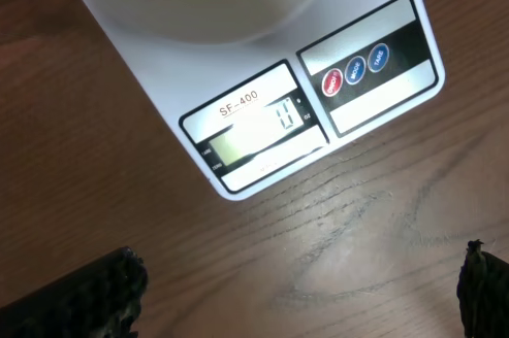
- end effector tip to the scale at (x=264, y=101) distance: 10.9 cm
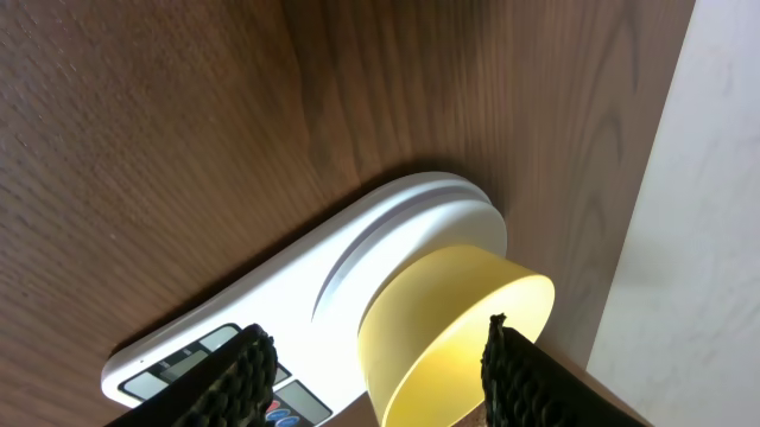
- end effector tip to the pale yellow bowl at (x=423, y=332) distance: 7.7 cm
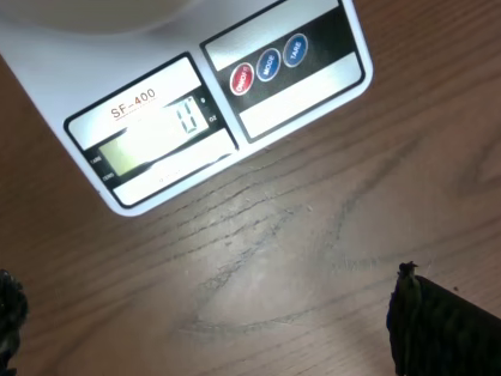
- end effector tip to the scale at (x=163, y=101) distance: 10.9 cm
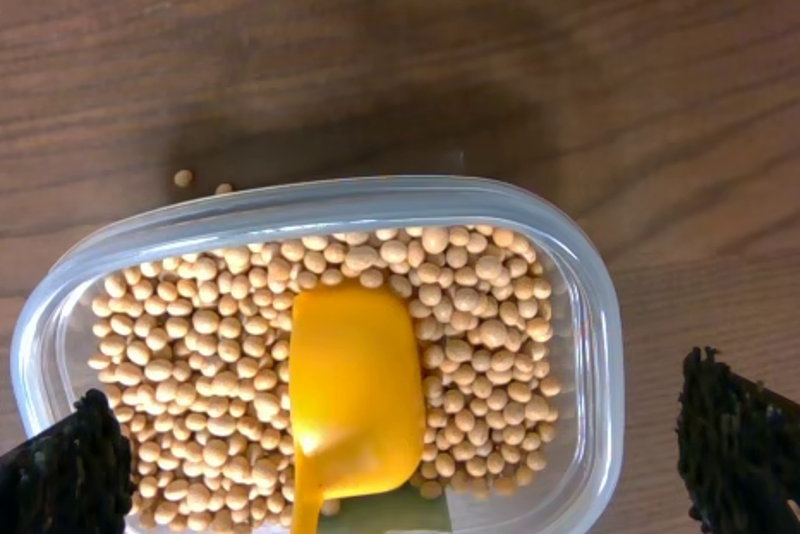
- end effector tip to the yellow scoop distance: 6.3 cm
